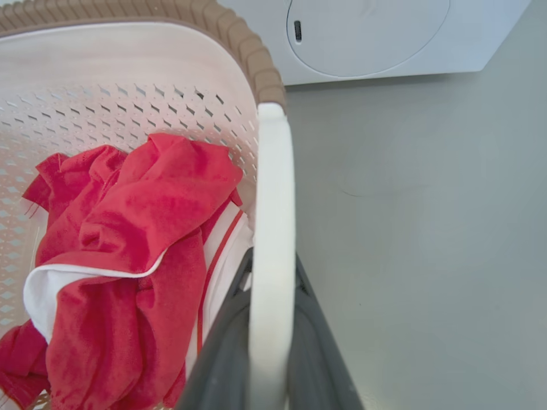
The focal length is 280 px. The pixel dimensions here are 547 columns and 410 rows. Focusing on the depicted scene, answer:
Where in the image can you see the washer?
[384, 33]

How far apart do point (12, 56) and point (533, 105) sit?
34.5 cm

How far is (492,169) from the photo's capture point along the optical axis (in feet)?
0.682

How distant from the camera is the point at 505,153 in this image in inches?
8.21

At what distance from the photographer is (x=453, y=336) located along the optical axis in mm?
188

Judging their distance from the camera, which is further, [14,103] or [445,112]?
[445,112]

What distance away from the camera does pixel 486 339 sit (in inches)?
7.20

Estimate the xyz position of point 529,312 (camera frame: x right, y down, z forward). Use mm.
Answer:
(173, 72, 181)

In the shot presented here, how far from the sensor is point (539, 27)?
22.4cm

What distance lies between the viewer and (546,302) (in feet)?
0.592

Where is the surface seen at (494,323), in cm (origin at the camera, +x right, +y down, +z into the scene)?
(15.1, 8.1, 18.4)

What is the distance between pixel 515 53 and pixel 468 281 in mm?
183

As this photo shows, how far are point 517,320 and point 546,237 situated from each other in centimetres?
6.1

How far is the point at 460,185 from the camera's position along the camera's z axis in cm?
21.1

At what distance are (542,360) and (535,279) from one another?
0.175ft

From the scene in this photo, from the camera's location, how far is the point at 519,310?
0.599ft
